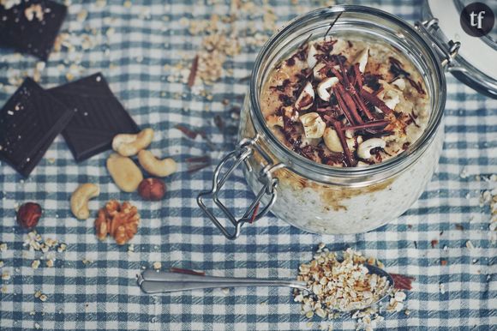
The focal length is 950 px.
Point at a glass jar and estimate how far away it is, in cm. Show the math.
Location: (328, 183)
Edge pixels: (233, 237), (423, 27)
Span in the image = √((423 − 233)² + (237 − 27)²) = 283 px
Physical span ≈ 14.0 cm
Depth = focal length × physical span ÷ span in the image = 950 × 14.0 ÷ 283 = 47.0 cm
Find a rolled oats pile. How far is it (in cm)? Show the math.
Location: (338, 284)
Edge pixels: (295, 291), (387, 280)
Span in the image = √((387 − 295)² + (291 − 280)²) = 93 px
Physical span ≈ 5.1 cm
Depth = focal length × physical span ÷ span in the image = 950 × 5.1 ÷ 93 = 52.1 cm
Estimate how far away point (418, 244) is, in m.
0.54
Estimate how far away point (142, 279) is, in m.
0.53
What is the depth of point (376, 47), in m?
0.49
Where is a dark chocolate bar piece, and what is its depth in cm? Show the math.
Location: (92, 116)
Edge pixels: (81, 79), (103, 151)
Span in the image = √((103 − 81)² + (151 − 79)²) = 75 px
Physical span ≈ 4.4 cm
Depth = focal length × physical span ÷ span in the image = 950 × 4.4 ÷ 75 = 55.7 cm
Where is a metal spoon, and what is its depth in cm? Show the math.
Location: (219, 282)
Edge pixels: (140, 282), (392, 282)
Span in the image = 392 − 140 = 252 px
Physical span ≈ 13.9 cm
Depth = focal length × physical span ÷ span in the image = 950 × 13.9 ÷ 252 = 52.4 cm
